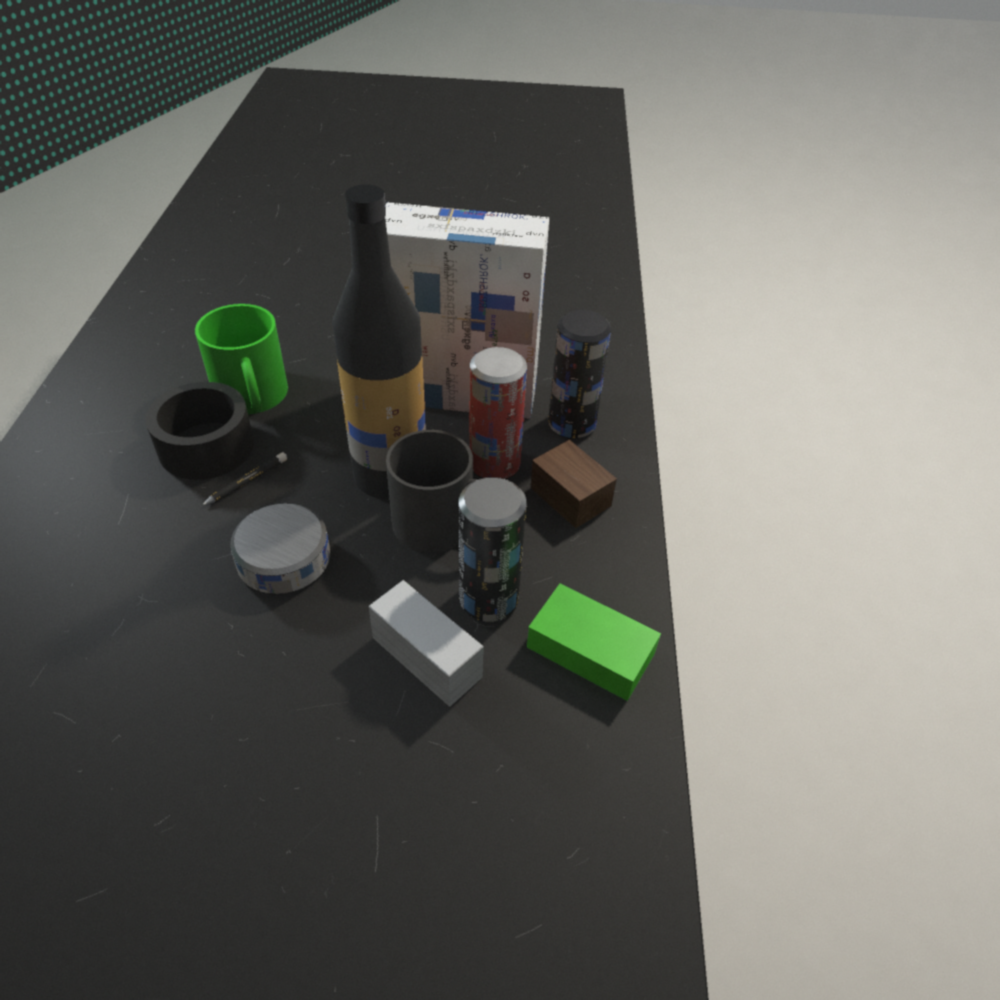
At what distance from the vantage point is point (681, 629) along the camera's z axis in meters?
1.668

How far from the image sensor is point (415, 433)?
2.516 ft

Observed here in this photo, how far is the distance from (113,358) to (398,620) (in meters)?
0.542

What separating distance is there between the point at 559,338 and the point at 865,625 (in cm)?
118.7

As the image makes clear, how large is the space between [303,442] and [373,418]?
0.161 m

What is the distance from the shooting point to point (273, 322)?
0.877 m

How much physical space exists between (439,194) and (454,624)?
0.827m

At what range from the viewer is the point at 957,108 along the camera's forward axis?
357.8 cm

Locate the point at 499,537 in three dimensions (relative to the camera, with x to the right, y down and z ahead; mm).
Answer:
(0, 29, 642)

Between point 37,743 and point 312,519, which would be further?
point 312,519

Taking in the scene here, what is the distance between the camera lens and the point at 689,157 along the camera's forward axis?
10.370ft

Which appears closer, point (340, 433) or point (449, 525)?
point (449, 525)

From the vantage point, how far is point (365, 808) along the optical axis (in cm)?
61.2

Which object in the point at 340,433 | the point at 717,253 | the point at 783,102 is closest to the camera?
the point at 340,433

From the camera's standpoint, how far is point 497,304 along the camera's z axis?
814mm

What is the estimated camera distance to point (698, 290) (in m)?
2.526

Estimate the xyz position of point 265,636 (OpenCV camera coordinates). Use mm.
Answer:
(-202, 117, 711)
